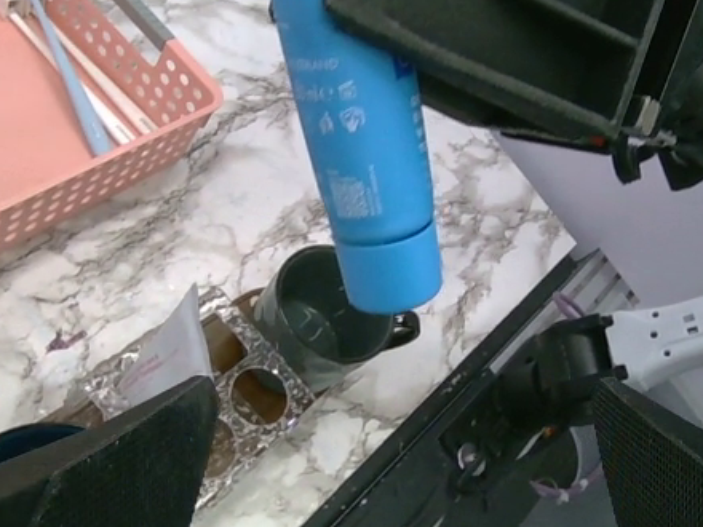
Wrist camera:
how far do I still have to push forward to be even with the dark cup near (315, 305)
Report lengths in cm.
24.8 cm.
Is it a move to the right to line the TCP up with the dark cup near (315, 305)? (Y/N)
N.
